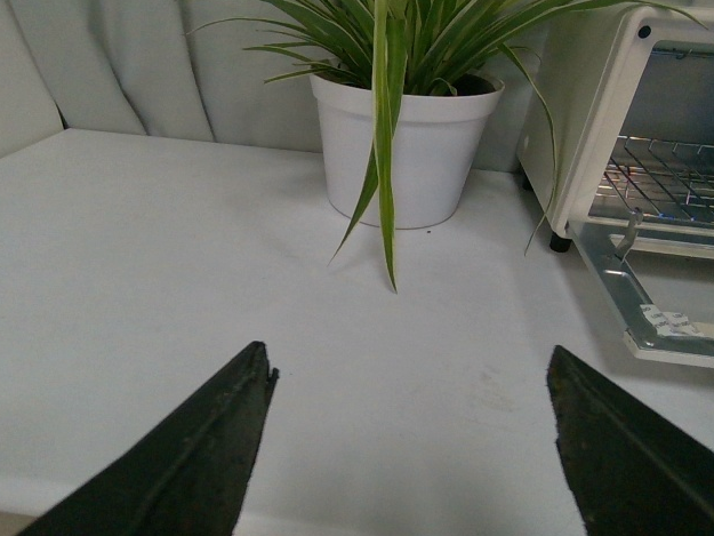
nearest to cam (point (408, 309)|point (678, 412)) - point (678, 412)
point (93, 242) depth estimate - 41 cm
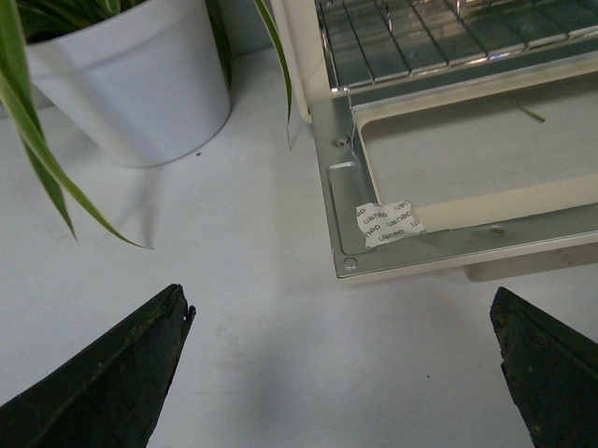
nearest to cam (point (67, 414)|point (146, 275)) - point (67, 414)
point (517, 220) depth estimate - 19 cm
